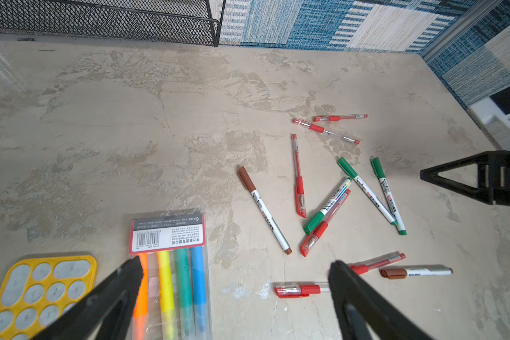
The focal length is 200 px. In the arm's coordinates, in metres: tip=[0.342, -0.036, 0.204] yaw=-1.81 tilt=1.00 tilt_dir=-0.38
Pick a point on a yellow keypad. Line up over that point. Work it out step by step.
Yellow keypad: pixel (46, 290)
Going straight down, the gripper lands at: (207, 275)
Offset right in the image: about -0.169 m
Offset up in the image: about -0.013 m
Image right, in the arm's axes = (cos(yaw), sin(yaw)) = (cos(-1.81), sin(-1.81)) = (-0.237, -0.972)
Image up, in the arm's axes = (-sin(yaw), cos(yaw)) = (0.972, -0.237)
Move = offset right * image right + offset up * image up = -0.169 * (-0.237, -0.972) + (-0.013) * (0.972, -0.237) = (0.027, 0.167) m
Goal = tip + move = (0.342, -0.036) + (0.027, 0.167) = (0.369, 0.131) m
Distance to move = sqrt(0.027^2 + 0.167^2) = 0.169 m
Lined up to begin with (within 0.02 m)? 0.169 >= 0.02, so no
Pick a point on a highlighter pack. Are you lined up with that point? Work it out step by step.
Highlighter pack: pixel (175, 281)
Going straight down, the gripper lands at: (207, 275)
Offset right in the image: about -0.039 m
Offset up in the image: about -0.005 m
Image right, in the arm's axes = (cos(yaw), sin(yaw)) = (cos(-1.81), sin(-1.81)) = (-0.237, -0.972)
Image up, in the arm's axes = (-sin(yaw), cos(yaw)) = (0.972, -0.237)
Move = offset right * image right + offset up * image up = -0.039 * (-0.237, -0.972) + (-0.005) * (0.972, -0.237) = (0.004, 0.039) m
Goal = tip + move = (0.342, -0.036) + (0.004, 0.039) = (0.346, 0.003) m
Distance to move = sqrt(0.004^2 + 0.039^2) = 0.039 m
Lined up (within 0.02 m)? 0.039 >= 0.02, so no
